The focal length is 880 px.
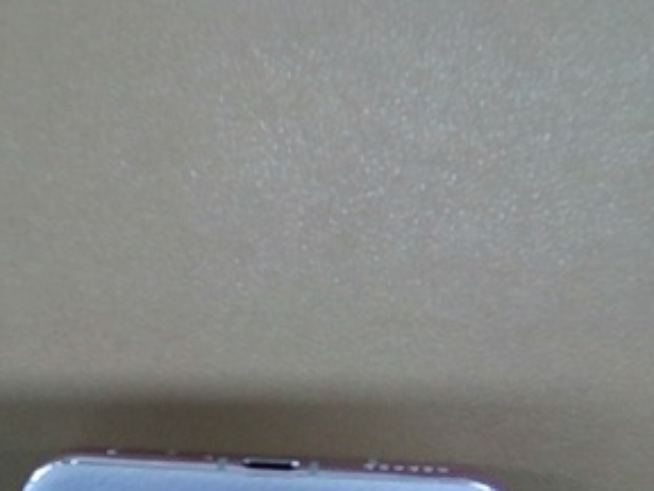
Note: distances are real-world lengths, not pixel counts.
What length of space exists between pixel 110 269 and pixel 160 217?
0.012 metres

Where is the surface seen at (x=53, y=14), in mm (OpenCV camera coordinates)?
(-43, -36, 144)

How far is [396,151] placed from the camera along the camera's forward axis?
5.65 inches

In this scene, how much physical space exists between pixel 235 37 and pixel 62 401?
6.4 centimetres

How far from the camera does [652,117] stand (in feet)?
0.474

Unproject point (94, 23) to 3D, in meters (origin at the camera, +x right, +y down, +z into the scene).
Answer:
(-0.037, -0.034, 0.144)

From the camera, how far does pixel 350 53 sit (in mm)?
144

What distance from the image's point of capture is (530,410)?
5.55 inches

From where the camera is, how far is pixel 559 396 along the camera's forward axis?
0.463ft

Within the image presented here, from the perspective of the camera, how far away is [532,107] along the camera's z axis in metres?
0.144

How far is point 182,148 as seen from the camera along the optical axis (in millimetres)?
143

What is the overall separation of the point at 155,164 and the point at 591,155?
69mm

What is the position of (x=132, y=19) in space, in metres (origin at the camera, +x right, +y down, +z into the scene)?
(-0.031, -0.035, 0.144)

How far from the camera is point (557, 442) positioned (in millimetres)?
141

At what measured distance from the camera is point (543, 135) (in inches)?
5.67

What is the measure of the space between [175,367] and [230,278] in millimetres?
17

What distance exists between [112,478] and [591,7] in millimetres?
104

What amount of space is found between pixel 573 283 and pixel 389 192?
0.108 ft
